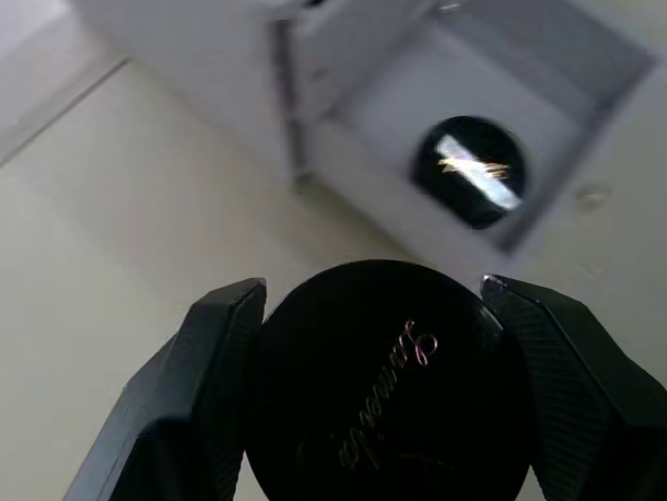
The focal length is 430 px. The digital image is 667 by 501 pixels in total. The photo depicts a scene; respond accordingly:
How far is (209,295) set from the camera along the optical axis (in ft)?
0.279

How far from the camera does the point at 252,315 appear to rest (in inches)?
3.36

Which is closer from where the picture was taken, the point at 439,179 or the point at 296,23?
the point at 296,23

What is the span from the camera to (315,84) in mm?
153

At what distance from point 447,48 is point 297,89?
12.8 cm

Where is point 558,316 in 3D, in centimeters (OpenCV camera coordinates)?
(3.7, 1.1, 7.1)

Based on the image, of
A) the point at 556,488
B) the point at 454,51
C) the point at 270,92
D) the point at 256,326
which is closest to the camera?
the point at 556,488

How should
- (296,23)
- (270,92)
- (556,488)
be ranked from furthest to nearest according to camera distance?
1. (270,92)
2. (296,23)
3. (556,488)

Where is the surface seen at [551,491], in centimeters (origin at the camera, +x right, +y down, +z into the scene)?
(3.4, 3.8, 6.7)

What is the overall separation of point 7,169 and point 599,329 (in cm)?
29.2

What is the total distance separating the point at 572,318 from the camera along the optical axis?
71mm

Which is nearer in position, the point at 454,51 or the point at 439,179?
the point at 439,179

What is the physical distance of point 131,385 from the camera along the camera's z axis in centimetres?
6.2

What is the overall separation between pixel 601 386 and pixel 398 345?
1.21 inches

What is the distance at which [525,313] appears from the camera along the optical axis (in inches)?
3.09

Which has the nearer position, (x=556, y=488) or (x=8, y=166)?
(x=556, y=488)

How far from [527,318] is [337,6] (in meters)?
0.103

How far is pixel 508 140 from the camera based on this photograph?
18.9 centimetres

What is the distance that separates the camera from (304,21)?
4.78 inches

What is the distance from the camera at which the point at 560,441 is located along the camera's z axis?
0.212ft

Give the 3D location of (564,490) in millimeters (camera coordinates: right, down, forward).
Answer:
(34, 36, 64)

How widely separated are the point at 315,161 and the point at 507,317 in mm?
142

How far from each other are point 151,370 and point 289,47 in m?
0.103
